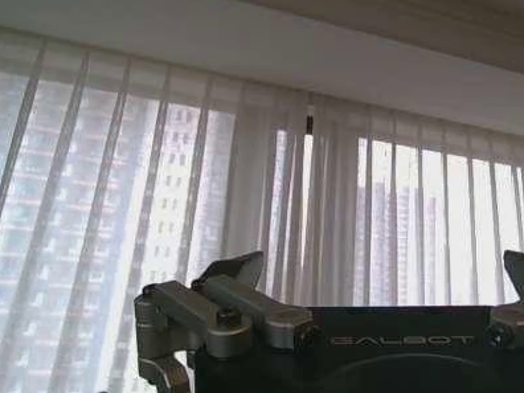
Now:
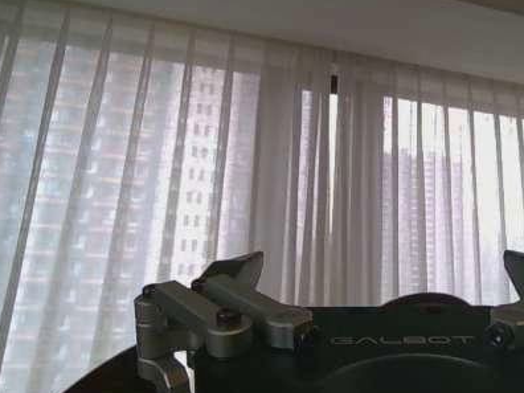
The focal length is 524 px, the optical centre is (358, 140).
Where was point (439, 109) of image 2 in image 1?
[414, 150]
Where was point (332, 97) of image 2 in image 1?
[308, 136]
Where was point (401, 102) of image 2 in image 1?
[376, 143]
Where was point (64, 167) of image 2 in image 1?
[31, 193]
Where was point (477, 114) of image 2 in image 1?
[450, 156]
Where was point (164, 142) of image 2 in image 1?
[137, 169]
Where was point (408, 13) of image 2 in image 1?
[386, 56]
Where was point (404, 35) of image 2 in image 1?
[382, 76]
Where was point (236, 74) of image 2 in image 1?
[212, 112]
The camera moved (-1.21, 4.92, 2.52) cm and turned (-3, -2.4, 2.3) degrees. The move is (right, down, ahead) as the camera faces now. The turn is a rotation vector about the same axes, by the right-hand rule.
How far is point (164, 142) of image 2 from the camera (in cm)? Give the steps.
In image 1: (137, 169)
Lens distortion: small
Without the rotation = (137, 169) rotated by (3, 2.4, -2.3) degrees = (164, 150)
Shift in y = 150 - 142 = 8 px, too small to triangulate
Depth ≈ 239.5 cm
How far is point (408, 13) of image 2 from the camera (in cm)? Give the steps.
In image 1: (386, 56)
Lens distortion: small
Without the rotation = (386, 56) rotated by (3, 2.4, -2.3) degrees = (404, 26)
Shift in y = 26 - 13 = 13 px
Pixels from centre = 26 - 140 = -114 px
Depth = (focal length · move down - pixels from centre · move ahead) / shift = (524 · 4.92 - (-114) · 2.52) / 13 = (2578.08 - (-287.28)) / 13 = 2865.36 / 13 = 220.4 cm
